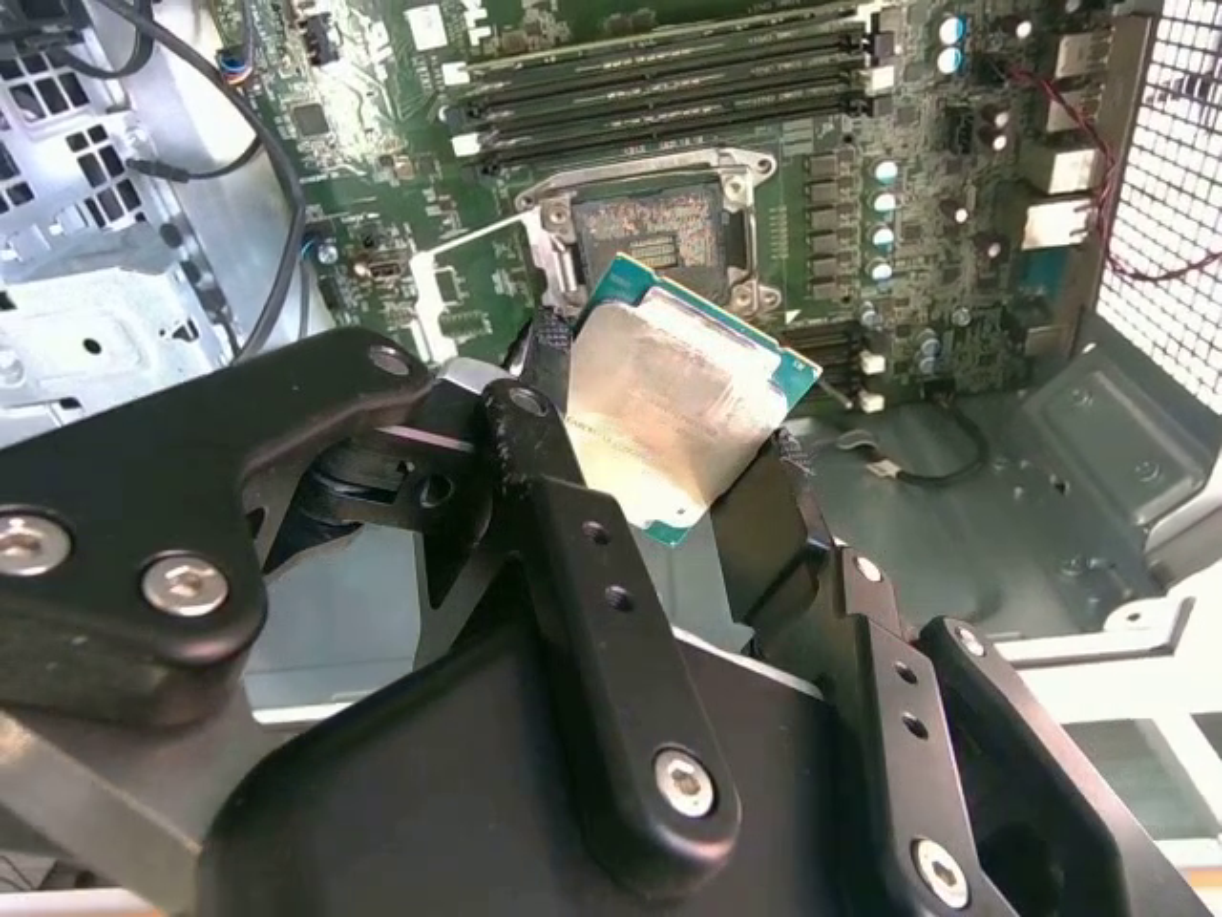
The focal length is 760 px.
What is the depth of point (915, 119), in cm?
28.0
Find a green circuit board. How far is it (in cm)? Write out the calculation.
Location: (426, 119)
Endpoints: (308, 199), (1030, 199)
Span in the image = 1030 - 308 = 722 px
True span: about 27.9 cm
Distance from the camera = focal length * true span / span in the image = 760 * 27.9 / 722 = 29.4 cm
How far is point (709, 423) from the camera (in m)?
0.144
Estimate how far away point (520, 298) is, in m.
0.327
